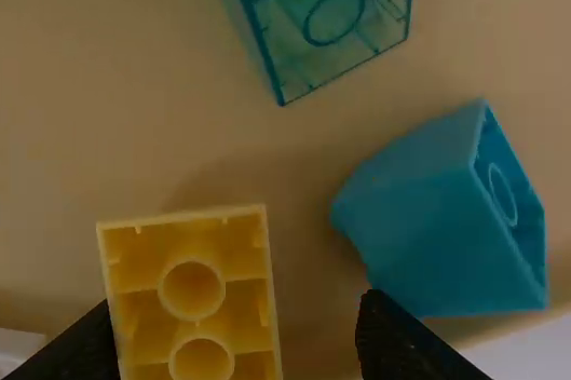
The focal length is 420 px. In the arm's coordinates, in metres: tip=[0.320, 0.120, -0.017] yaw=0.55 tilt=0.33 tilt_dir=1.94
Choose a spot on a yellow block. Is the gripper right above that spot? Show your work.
Yellow block: at (192, 290)
Going straight down, the gripper lands at: (245, 316)
Gap right in the image: about -0.012 m
Gap up in the image: about 0.012 m
Image right, in the arm's axes = (cos(yaw), sin(yaw)) = (cos(0.55), sin(0.55)) = (0.853, 0.523)
Image up, in the arm's axes = (-sin(yaw), cos(yaw)) = (-0.523, 0.853)
Move = gap right * image right + gap up * image up = -0.012 * (0.853, 0.523) + 0.012 * (-0.523, 0.853) = (-0.017, 0.004) m
Target = tip + move = (0.320, 0.120) + (-0.017, 0.004) = (0.303, 0.124) m
Length of the move = sqrt((-0.017)^2 + 0.004^2) = 0.017 m
Lined up (within 0.02 m)? 0.017 < 0.02, so yes
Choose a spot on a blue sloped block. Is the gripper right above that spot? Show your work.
Blue sloped block: at (429, 214)
Going straight down, the gripper lands at: (245, 316)
Gap right in the image: about 0.033 m
Gap up in the image: about 0.027 m
Image right, in the arm's axes = (cos(yaw), sin(yaw)) = (cos(0.55), sin(0.55)) = (0.853, 0.523)
Image up, in the arm's axes = (-sin(yaw), cos(yaw)) = (-0.523, 0.853)
Move = gap right * image right + gap up * image up = 0.033 * (0.853, 0.523) + 0.027 * (-0.523, 0.853) = (0.014, 0.040) m
Target = tip + move = (0.320, 0.120) + (0.014, 0.040) = (0.334, 0.160) m
Length of the move = sqrt(0.014^2 + 0.040^2) = 0.042 m
Lined up (within 0.02 m)? 0.042 >= 0.02, so no
